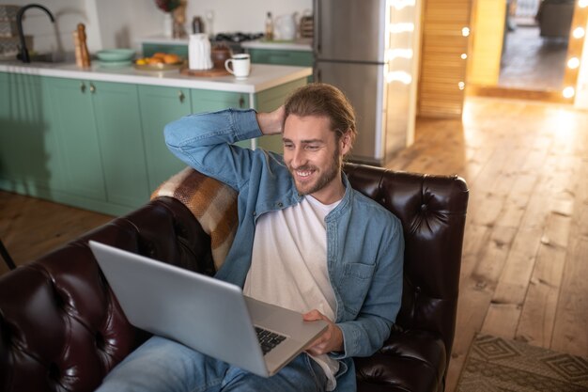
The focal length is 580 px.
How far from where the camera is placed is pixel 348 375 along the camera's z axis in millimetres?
1519

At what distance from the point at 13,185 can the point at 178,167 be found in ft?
5.08

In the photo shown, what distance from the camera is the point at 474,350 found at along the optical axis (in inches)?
94.0

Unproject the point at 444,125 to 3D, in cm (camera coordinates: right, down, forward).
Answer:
(151, -70, 582)

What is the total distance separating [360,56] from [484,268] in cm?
202

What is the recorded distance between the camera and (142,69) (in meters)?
3.51

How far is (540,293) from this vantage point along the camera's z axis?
110 inches

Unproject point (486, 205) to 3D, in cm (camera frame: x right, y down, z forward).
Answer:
(126, 6, 383)

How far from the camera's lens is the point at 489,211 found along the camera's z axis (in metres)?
3.74

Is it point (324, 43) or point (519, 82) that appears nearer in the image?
point (324, 43)

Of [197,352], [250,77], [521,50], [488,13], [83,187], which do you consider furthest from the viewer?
[521,50]

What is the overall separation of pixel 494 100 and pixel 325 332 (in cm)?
602

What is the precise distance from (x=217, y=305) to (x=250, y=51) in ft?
13.9

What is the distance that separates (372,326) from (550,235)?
7.31 feet

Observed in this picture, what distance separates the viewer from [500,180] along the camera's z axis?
14.0 feet

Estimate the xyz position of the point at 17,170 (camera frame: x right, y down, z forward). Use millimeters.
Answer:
(-1943, -178, 4094)

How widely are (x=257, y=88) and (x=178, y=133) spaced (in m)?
1.31

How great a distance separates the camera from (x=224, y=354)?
1.21m

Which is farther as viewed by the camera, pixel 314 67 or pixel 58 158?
pixel 314 67

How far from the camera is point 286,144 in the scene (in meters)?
1.62

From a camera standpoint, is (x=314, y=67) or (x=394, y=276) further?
(x=314, y=67)

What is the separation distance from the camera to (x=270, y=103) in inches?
127

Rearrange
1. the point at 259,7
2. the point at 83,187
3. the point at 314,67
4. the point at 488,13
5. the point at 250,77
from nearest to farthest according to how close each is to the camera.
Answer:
the point at 250,77
the point at 83,187
the point at 314,67
the point at 259,7
the point at 488,13
